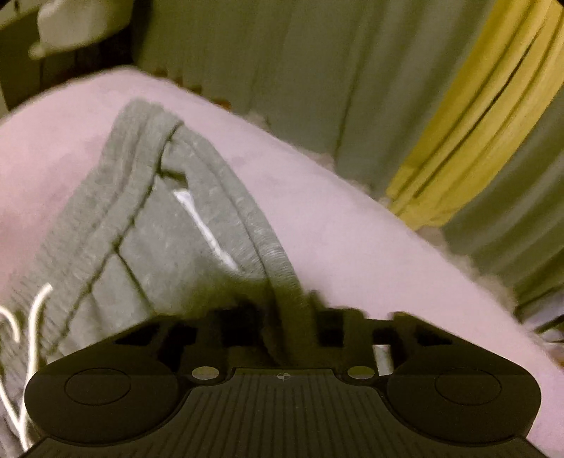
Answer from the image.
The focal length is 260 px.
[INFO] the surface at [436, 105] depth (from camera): 62.8 centimeters.
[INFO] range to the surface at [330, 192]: 27.1 centimeters.
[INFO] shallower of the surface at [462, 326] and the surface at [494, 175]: The surface at [462, 326].
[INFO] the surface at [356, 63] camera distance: 65.1 centimeters.
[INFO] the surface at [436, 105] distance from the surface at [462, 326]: 68.9 centimeters.
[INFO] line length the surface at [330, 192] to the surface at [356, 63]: 63.3 centimeters.
